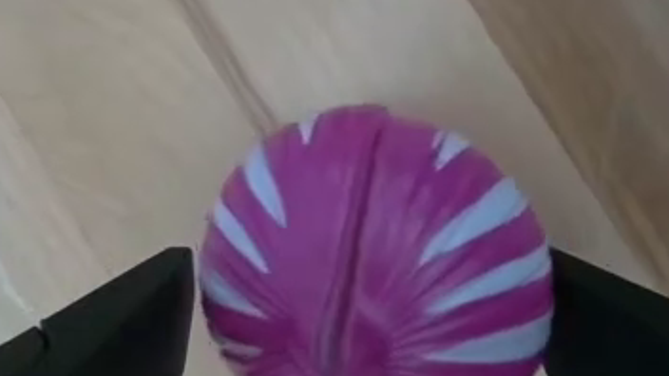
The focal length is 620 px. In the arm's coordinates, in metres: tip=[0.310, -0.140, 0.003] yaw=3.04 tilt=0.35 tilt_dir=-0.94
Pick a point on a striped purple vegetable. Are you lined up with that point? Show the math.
Striped purple vegetable: pixel (377, 276)
Where the gripper would land: (364, 280)
Error right in the image ≈ 0.006 m
Error up in the image ≈ 0.008 m
Image right, in the arm's axes = (cos(yaw), sin(yaw)) = (cos(3.04), sin(3.04)) = (-0.995, 0.101)
Image up, in the arm's axes = (-sin(yaw), cos(yaw)) = (-0.101, -0.995)
Move = error right × image right + error up × image up = 0.006 × (-0.995, 0.101) + 0.008 × (-0.101, -0.995) = (-0.007, -0.007) m
Target = tip + move = (0.310, -0.140) + (-0.007, -0.007) = (0.303, -0.147) m
Length of the move = √((-0.007)² + (-0.007)²) = 0.010 m
Lined up (within 0.02 m)? 0.010 < 0.02, so yes
